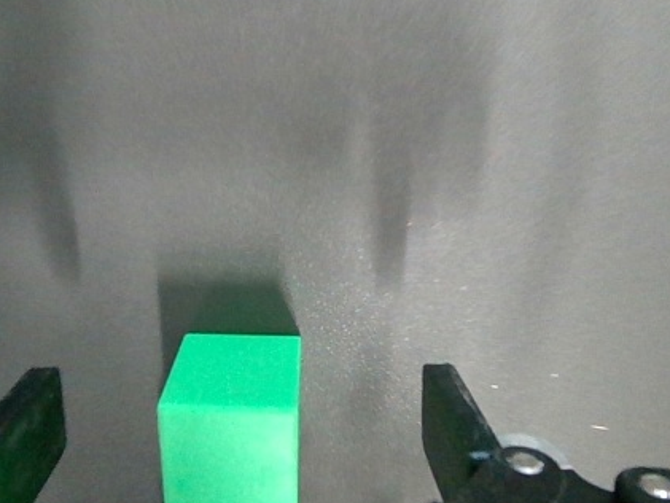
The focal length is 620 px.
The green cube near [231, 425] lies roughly 1.6 centimeters from the fingertips.
